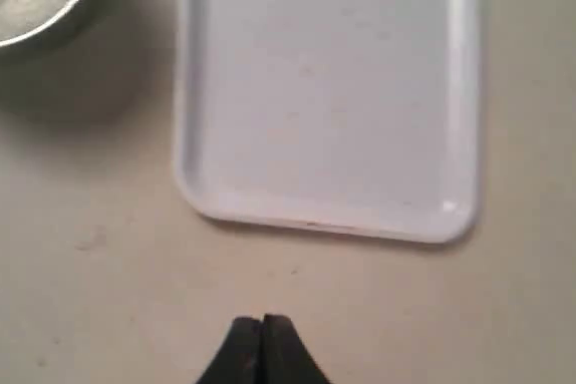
Query: What distance lies between the tray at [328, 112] and the tips of the gripper?
Result: 23.4 centimeters
